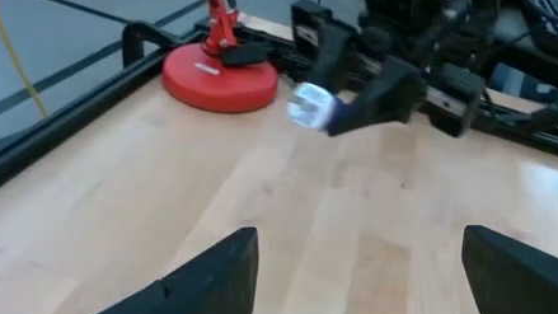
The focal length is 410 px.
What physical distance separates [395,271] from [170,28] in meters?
2.52

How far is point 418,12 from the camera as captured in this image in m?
0.30

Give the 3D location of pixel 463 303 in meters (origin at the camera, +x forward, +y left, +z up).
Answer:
(0.333, -0.157, -0.125)

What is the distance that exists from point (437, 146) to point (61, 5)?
8.898ft

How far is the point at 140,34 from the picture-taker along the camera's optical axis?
0.58 metres

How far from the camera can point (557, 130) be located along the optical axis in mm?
586

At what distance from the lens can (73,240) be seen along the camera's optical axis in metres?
0.33

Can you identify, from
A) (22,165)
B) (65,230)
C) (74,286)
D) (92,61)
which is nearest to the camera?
(74,286)

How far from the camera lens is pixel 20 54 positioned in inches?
81.89

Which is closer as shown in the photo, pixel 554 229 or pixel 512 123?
pixel 554 229

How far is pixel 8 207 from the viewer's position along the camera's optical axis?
0.34 meters

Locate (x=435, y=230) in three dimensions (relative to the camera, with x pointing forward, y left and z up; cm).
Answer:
(39.8, -15.7, -7.4)

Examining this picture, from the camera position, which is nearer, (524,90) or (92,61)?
(524,90)

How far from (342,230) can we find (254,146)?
0.14 meters

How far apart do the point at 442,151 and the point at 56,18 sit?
8.311 feet

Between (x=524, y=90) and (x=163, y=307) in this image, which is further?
(x=524, y=90)

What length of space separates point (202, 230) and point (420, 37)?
241mm

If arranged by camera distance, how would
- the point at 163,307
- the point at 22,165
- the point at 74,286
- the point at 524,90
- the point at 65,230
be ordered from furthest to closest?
the point at 524,90 > the point at 22,165 > the point at 65,230 > the point at 74,286 > the point at 163,307

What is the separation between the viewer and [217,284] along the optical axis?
7.6cm

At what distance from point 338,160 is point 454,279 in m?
0.18

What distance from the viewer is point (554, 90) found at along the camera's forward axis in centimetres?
75.4

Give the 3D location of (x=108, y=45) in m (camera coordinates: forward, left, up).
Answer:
(2.305, 0.898, 0.594)

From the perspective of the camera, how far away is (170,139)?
0.45 m
